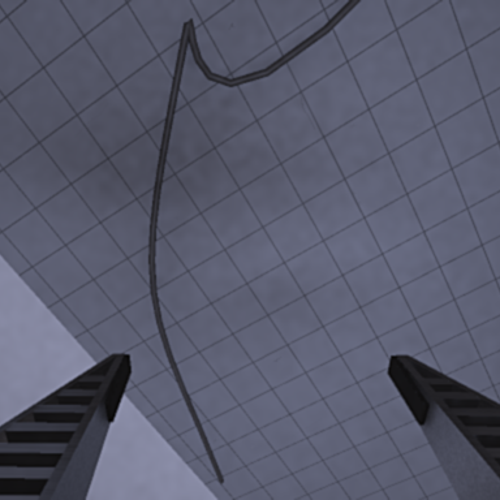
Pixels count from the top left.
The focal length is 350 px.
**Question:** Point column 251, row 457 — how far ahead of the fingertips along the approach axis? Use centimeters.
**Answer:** 11 centimeters

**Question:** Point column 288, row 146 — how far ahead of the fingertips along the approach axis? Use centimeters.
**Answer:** 12 centimeters

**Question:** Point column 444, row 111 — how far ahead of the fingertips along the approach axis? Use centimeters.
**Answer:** 12 centimeters

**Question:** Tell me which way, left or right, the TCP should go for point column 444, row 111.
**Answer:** right

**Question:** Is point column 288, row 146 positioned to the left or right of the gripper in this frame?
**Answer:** right

